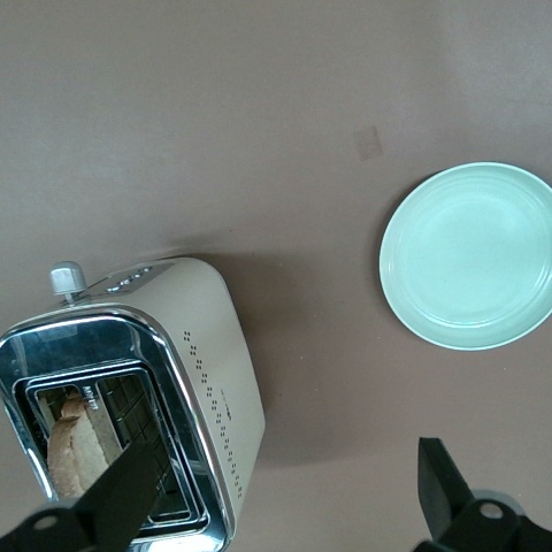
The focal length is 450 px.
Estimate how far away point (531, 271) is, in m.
0.47
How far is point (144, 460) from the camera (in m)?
0.14
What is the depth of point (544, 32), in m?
0.42
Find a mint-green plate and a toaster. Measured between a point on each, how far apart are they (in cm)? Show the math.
Mint-green plate: pixel (478, 250), depth ≈ 47.2 cm
Toaster: pixel (144, 345), depth ≈ 32.8 cm
Difference in the image plane ≈ 31.0 cm
Depth difference = 47.2 − 32.8 = 14.4 cm
Total distance = √(difference in the image plane² + depth difference²) = √(31.0² + 14.4²) = 34.2 cm
